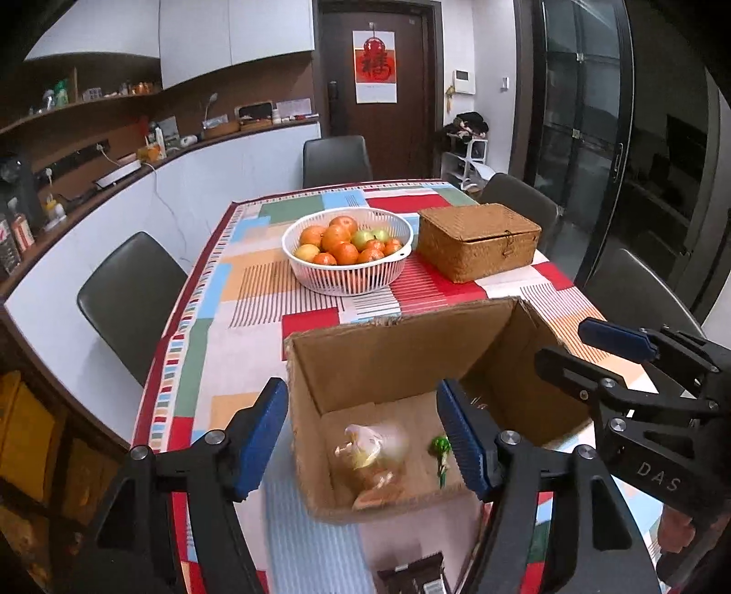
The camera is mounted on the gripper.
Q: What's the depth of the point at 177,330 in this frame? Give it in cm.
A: 44.0
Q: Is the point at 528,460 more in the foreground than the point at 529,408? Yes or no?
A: yes
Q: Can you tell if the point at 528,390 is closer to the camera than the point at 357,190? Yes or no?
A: yes
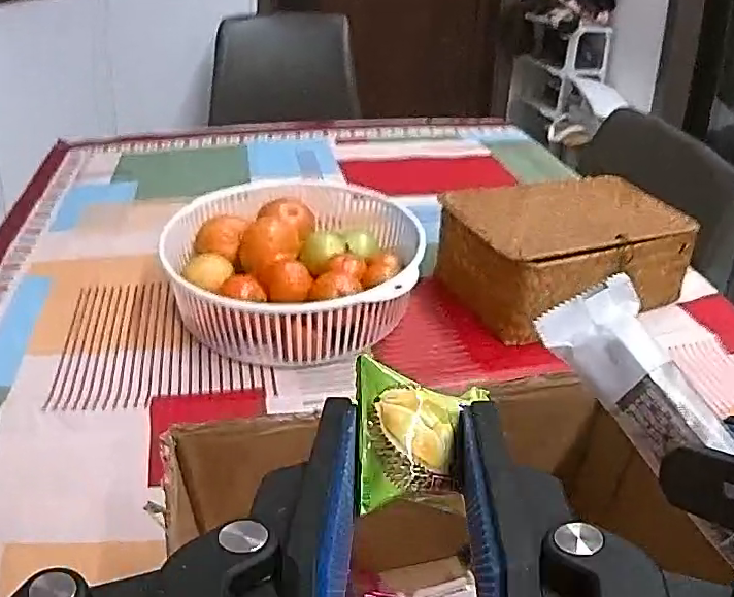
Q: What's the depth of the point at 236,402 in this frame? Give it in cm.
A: 51.0
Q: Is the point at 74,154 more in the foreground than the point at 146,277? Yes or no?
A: no
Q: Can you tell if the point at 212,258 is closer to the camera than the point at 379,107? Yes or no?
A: yes
